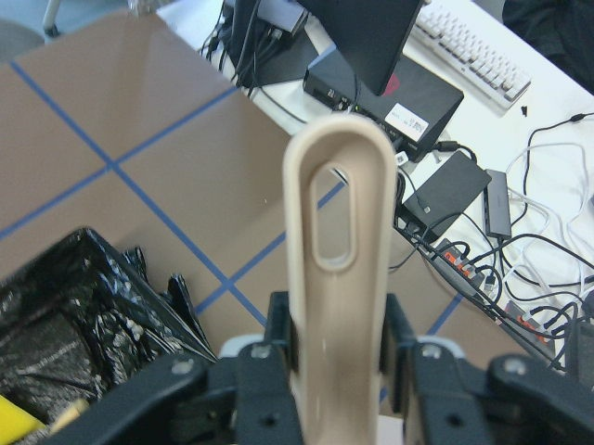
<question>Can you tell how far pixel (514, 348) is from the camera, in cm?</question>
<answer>roughly 61.4 cm</answer>
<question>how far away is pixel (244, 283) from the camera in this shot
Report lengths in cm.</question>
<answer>roughly 57.7 cm</answer>
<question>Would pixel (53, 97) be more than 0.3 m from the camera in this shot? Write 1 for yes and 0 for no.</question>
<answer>1</answer>
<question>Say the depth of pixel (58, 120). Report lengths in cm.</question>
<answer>roughly 62.7 cm</answer>
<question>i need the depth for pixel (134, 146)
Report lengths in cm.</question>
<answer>roughly 63.0 cm</answer>
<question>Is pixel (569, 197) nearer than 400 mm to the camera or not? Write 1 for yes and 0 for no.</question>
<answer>0</answer>
